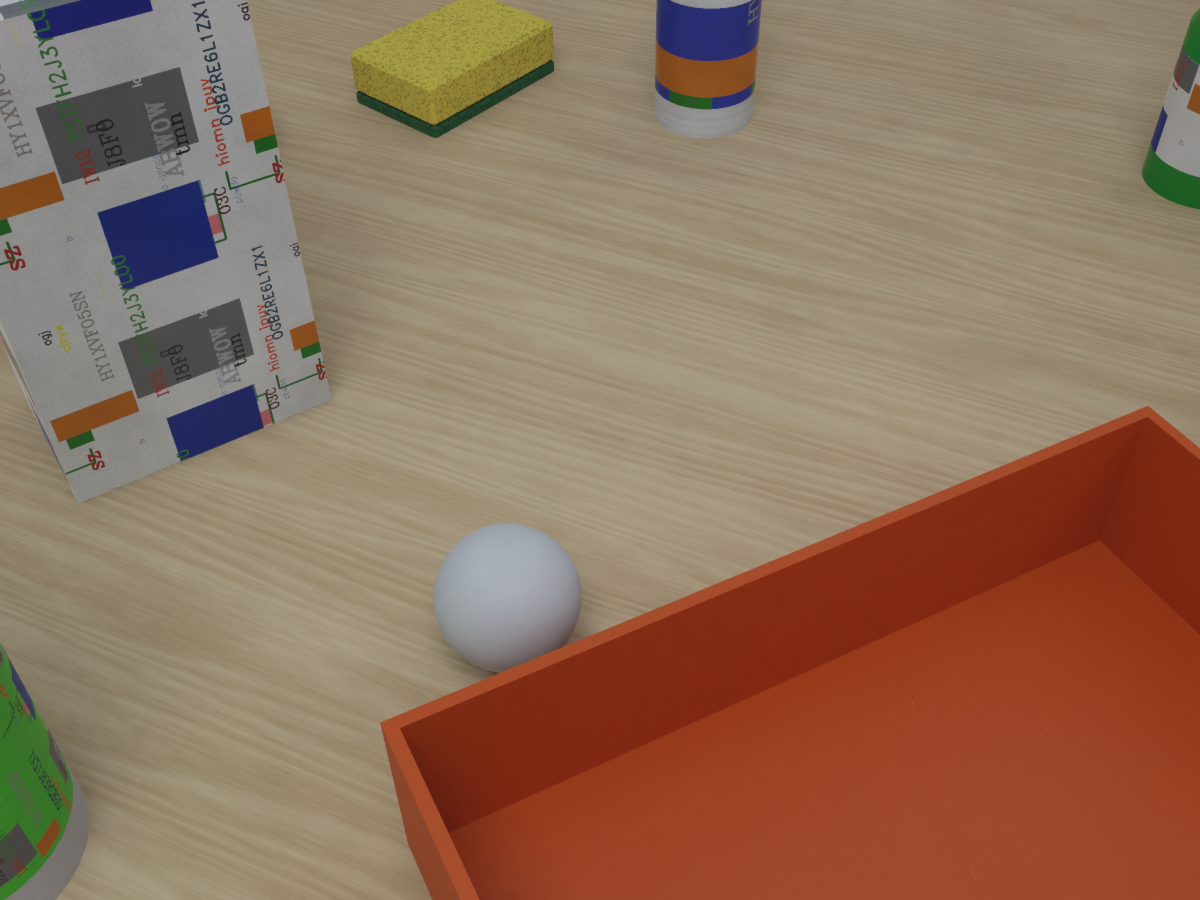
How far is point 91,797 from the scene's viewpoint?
0.352 meters

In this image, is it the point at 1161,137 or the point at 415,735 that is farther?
the point at 1161,137

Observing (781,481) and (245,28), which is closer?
(245,28)

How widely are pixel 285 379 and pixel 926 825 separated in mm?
258

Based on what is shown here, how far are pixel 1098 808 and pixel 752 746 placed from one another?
0.306 feet

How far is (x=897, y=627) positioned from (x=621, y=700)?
97 millimetres

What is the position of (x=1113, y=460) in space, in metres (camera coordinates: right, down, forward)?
(0.153, 0.003, 0.381)

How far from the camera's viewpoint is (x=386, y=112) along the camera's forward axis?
612 millimetres

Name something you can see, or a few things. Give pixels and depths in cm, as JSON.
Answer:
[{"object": "sponge", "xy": [453, 64], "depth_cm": 59.5}]

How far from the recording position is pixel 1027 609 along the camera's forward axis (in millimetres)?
392

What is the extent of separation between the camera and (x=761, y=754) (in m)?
0.356

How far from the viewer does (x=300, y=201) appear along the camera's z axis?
22.15 inches

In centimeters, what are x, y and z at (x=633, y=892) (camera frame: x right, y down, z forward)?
(0.9, 11.3, 32.7)

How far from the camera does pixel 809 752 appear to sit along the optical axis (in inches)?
14.02

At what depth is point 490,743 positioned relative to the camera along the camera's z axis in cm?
32.2

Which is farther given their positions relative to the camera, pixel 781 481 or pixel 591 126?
pixel 591 126

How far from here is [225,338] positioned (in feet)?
1.395

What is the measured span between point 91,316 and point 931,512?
0.844 ft
